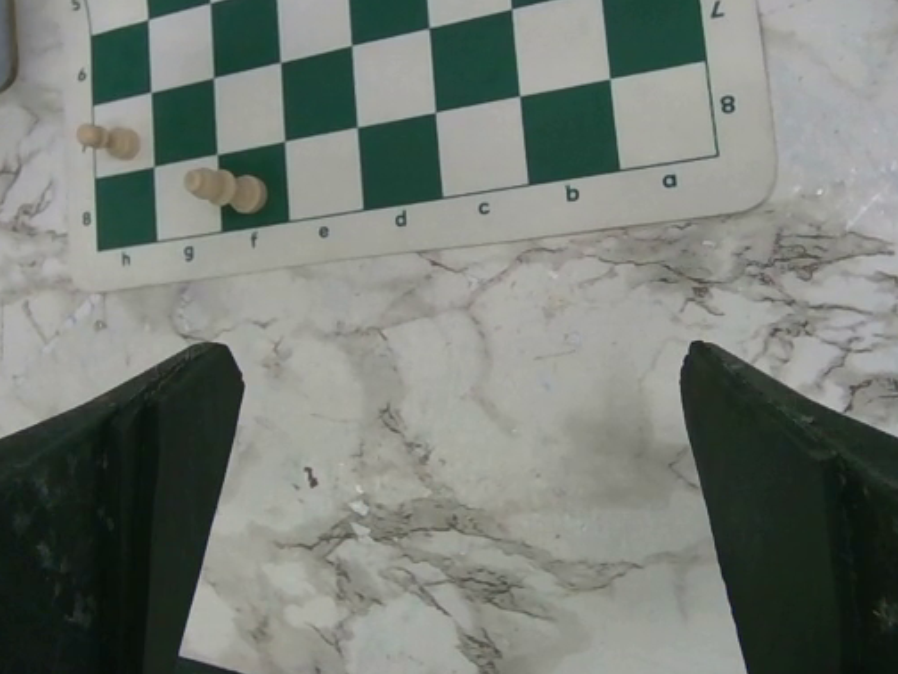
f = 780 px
How far does the pawn at column 104, row 139 sit to either side of the jaws?
1) left 18 cm 2) right 18 cm
Answer:
1
Determine the axial distance between the fingertips and the board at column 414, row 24.
1) 8 cm 2) 13 cm 3) 21 cm
Answer:
3
how far ahead of the gripper tips is the pawn at column 104, row 139 along its axis
1) 79 cm 2) 40 cm 3) 20 cm
Answer:
3
